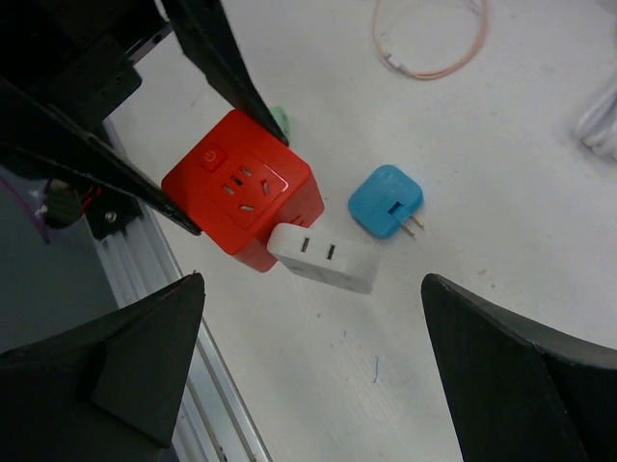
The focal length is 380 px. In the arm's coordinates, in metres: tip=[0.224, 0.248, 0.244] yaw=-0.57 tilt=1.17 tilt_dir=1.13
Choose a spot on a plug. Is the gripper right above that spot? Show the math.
Plug: pixel (343, 264)
Going straight down, the gripper lands at: (384, 317)
Error right in the picture ≈ 0.007 m (measured in the arm's xy plane; from this camera angle, the point appears left of the landing spot)
Error up in the picture ≈ 0.013 m
Picture right, in the arm's axes = (cos(yaw), sin(yaw)) = (cos(-0.57), sin(-0.57)) = (0.842, -0.540)
Picture up, in the arm's axes = (-sin(yaw), cos(yaw)) = (0.540, 0.842)
Move = error right × picture right + error up × picture up = 0.007 × (0.842, -0.540) + 0.013 × (0.540, 0.842) = (0.013, 0.007) m
Target = tip + move = (0.224, 0.248) + (0.013, 0.007) = (0.237, 0.255) m
Length of the move = √(0.013² + 0.007²) = 0.015 m
Lined up (within 0.02 m)? 0.015 < 0.02, so yes
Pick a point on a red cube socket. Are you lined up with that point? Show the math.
Red cube socket: pixel (241, 185)
Going straight down, the gripper lands at: (384, 317)
Error right in the picture ≈ -0.043 m
Error up in the picture ≈ 0.054 m
Picture right, in the arm's axes = (cos(yaw), sin(yaw)) = (cos(-0.57), sin(-0.57)) = (0.842, -0.540)
Picture up, in the arm's axes = (-sin(yaw), cos(yaw)) = (0.540, 0.842)
Move = error right × picture right + error up × picture up = -0.043 × (0.842, -0.540) + 0.054 × (0.540, 0.842) = (-0.007, 0.069) m
Target = tip + move = (0.224, 0.248) + (-0.007, 0.069) = (0.217, 0.317) m
Length of the move = √((-0.007)² + 0.069²) = 0.069 m
Lined up (within 0.02 m)? 0.069 ≥ 0.02, so no
